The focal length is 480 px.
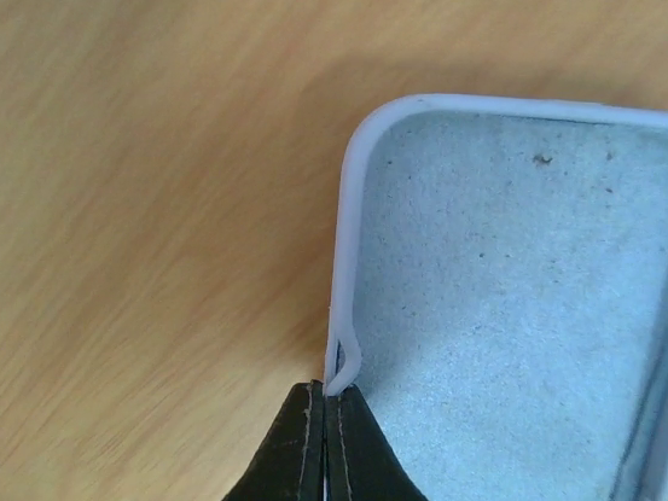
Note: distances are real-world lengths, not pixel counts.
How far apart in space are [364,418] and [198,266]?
4.7cm

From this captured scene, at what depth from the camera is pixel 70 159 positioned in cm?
9.4

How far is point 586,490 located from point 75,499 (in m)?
0.121

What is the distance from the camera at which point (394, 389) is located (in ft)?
0.333

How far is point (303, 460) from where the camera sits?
68 mm

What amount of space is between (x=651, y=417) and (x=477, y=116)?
0.258 feet

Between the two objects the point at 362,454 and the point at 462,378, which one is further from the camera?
the point at 462,378

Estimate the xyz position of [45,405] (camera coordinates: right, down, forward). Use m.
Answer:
(-0.066, 0.035, 0.106)

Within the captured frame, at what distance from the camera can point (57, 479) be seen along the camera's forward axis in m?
0.111

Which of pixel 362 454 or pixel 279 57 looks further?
pixel 279 57

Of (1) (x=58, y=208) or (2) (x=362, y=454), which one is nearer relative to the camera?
(2) (x=362, y=454)

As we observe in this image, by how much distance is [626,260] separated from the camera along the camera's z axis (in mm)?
99

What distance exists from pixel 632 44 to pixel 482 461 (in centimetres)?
9.4

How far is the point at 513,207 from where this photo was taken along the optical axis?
0.094m

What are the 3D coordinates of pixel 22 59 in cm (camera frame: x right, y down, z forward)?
(-6.1, -3.7, 8.9)

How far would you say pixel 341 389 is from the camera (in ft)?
0.315

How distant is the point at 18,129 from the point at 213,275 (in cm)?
4.9

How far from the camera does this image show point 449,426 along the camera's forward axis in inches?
4.12

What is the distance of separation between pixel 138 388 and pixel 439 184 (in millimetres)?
80

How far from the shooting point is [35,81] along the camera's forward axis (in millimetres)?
91

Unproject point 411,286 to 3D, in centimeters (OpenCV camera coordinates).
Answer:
(1.6, 0.7, 9.7)
